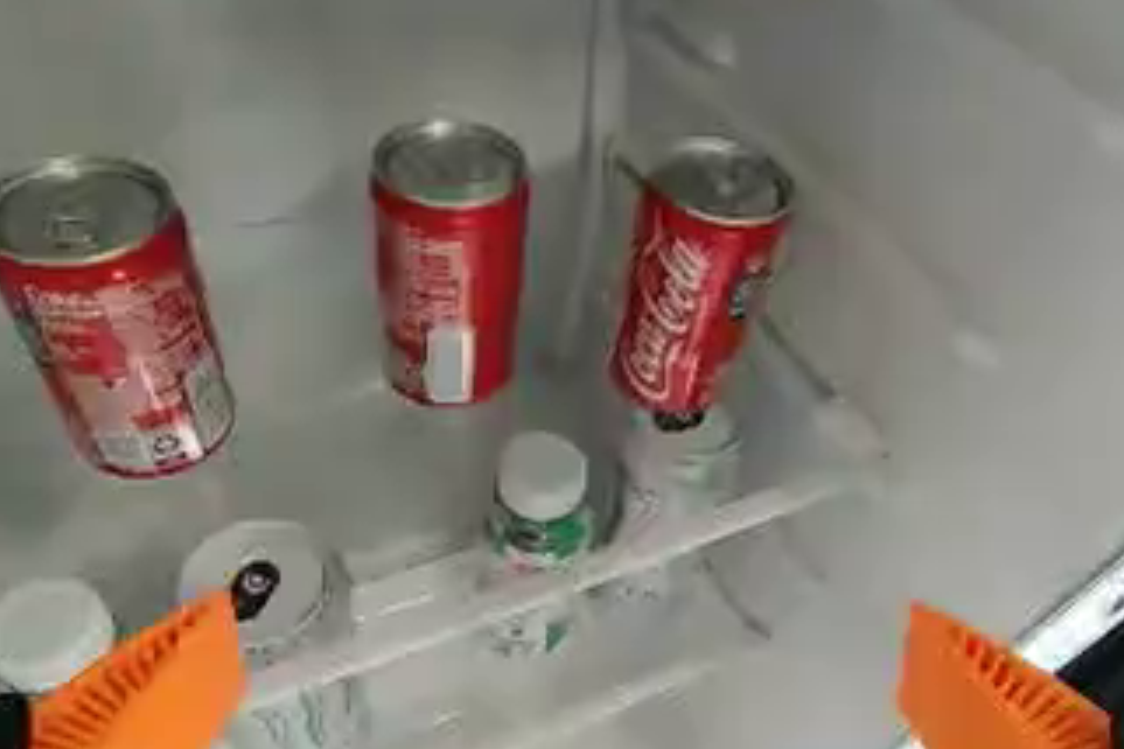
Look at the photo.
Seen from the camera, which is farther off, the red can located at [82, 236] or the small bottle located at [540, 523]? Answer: The small bottle is more distant.
